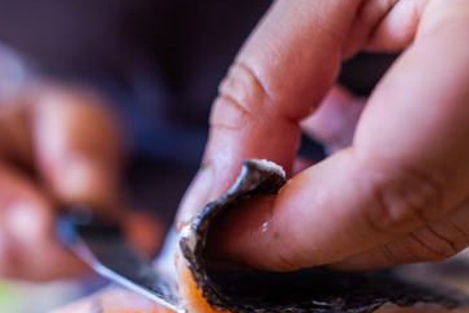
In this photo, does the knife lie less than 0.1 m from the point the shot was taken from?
no
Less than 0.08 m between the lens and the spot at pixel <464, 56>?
no
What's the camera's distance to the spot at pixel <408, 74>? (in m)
About 0.132 m.
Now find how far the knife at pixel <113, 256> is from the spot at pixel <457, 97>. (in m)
approx 0.139 m
